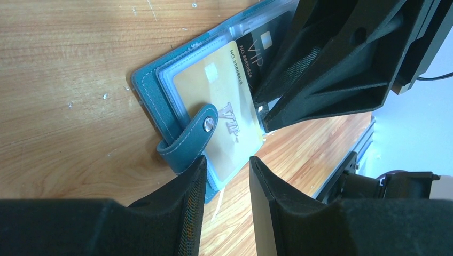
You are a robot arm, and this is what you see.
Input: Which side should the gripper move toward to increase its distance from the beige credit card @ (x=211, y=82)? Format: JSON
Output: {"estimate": "right"}
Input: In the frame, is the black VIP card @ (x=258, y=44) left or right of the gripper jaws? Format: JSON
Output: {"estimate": "right"}
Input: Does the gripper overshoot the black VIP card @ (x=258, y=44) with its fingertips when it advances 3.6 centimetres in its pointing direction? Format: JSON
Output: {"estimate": false}
